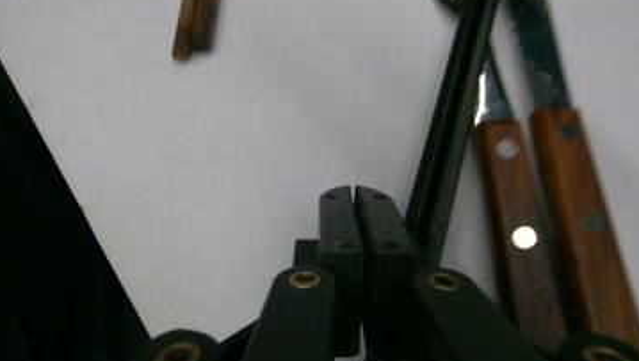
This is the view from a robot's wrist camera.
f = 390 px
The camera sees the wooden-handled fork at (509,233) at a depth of 4 in.
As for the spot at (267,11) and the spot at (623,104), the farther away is the spot at (267,11).
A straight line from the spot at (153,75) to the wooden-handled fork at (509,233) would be 5 in long.
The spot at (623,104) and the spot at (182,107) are 6 in apart.
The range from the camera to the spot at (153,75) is 6 in.
